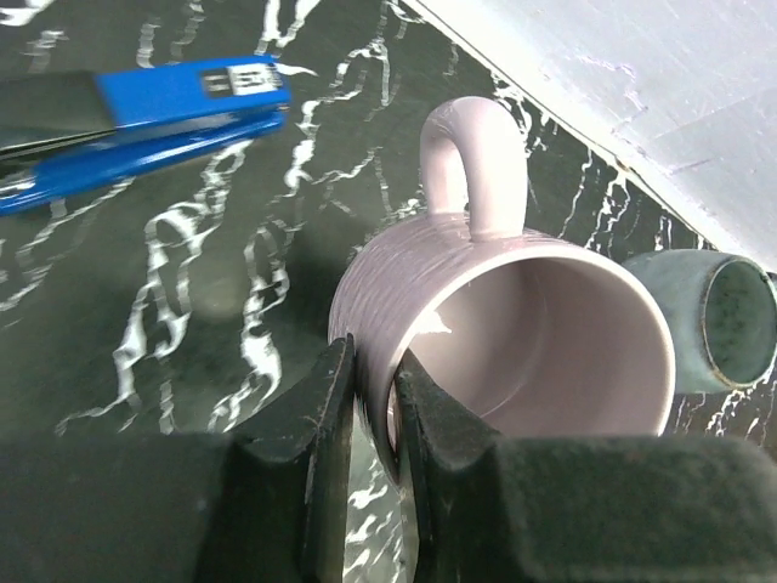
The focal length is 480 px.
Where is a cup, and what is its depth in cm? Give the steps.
Pixel: (735, 351)
Endpoints: (688, 251), (745, 387)
Span in pixels = sqrt((745 - 688)^2 + (387 - 251)^2) = 147 px
Actual span ≈ 8.8 cm
Depth = focal length * actual span / span in pixels = 480 * 8.8 / 147 = 28.7 cm
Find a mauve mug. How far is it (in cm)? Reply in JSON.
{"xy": [546, 339], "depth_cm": 18.8}
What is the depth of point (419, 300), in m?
0.12
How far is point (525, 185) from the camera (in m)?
0.13
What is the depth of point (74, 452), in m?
0.03
